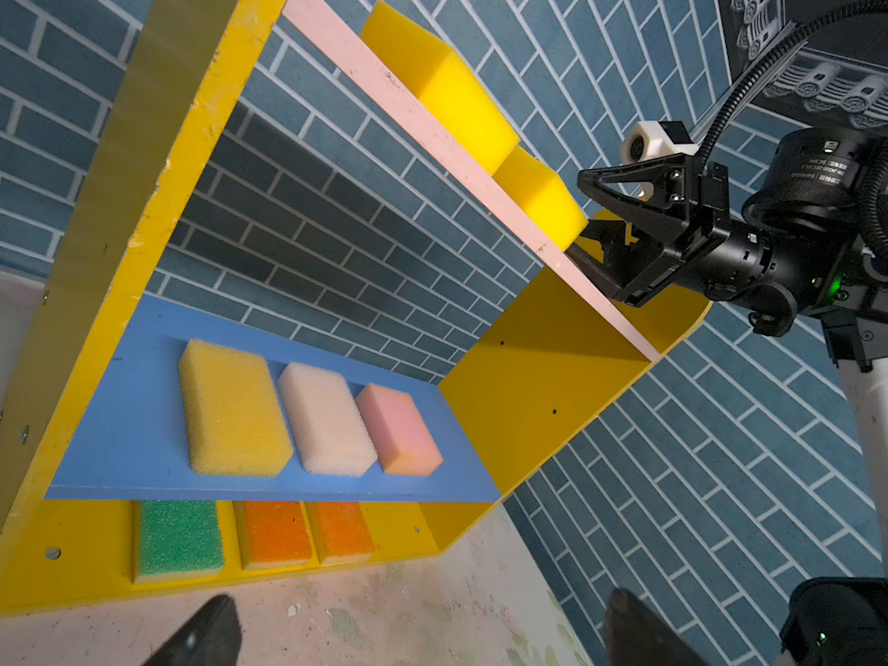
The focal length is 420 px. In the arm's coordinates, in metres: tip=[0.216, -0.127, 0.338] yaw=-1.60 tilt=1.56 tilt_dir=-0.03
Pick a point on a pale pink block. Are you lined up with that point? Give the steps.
Pale pink block: at (405, 445)
Where the gripper would land if lowered vertically: below the image
Gap right in the image ≈ 0.116 m
Gap up in the image ≈ 0.305 m
Image right, in the arm's axes = (cos(yaw), sin(yaw)) = (cos(-1.60), sin(-1.60)) = (-0.029, -1.000)
Image up, in the arm's axes = (-sin(yaw), cos(yaw)) = (1.000, -0.029)
Move = gap right * image right + gap up * image up = 0.116 * (-0.029, -1.000) + 0.305 * (1.000, -0.029) = (0.302, -0.125) m
Goal = tip + move = (0.216, -0.127) + (0.302, -0.125) = (0.518, -0.252) m
Distance to move = sqrt(0.302^2 + (-0.125)^2) = 0.327 m
Lined up (within 0.02 m)? 0.327 >= 0.02, so no
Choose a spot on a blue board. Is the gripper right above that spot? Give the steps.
Blue board: at (127, 453)
Where the gripper would land if lowered vertically: below the image
Gap right in the image ≈ -0.089 m
Gap up in the image ≈ 0.168 m
Image right, in the arm's axes = (cos(yaw), sin(yaw)) = (cos(-1.60), sin(-1.60)) = (-0.029, -1.000)
Image up, in the arm's axes = (-sin(yaw), cos(yaw)) = (1.000, -0.029)
Move = gap right * image right + gap up * image up = -0.089 * (-0.029, -1.000) + 0.168 * (1.000, -0.029) = (0.171, 0.084) m
Goal = tip + move = (0.216, -0.127) + (0.171, 0.084) = (0.387, -0.043) m
Distance to move = sqrt(0.171^2 + 0.084^2) = 0.191 m
Lined up (within 0.02 m)? 0.191 >= 0.02, so no
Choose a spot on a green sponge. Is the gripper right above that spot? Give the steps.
Green sponge: at (178, 537)
Where the gripper would land if lowered vertically: below the image
Gap right in the image ≈ -0.025 m
Gap up in the image ≈ 0.215 m
Image right, in the arm's axes = (cos(yaw), sin(yaw)) = (cos(-1.60), sin(-1.60)) = (-0.029, -1.000)
Image up, in the arm's axes = (-sin(yaw), cos(yaw)) = (1.000, -0.029)
Move = gap right * image right + gap up * image up = -0.025 * (-0.029, -1.000) + 0.215 * (1.000, -0.029) = (0.216, 0.019) m
Goal = tip + move = (0.216, -0.127) + (0.216, 0.019) = (0.432, -0.108) m
Distance to move = sqrt(0.216^2 + 0.019^2) = 0.217 m
Lined up (within 0.02 m)? 0.217 >= 0.02, so no
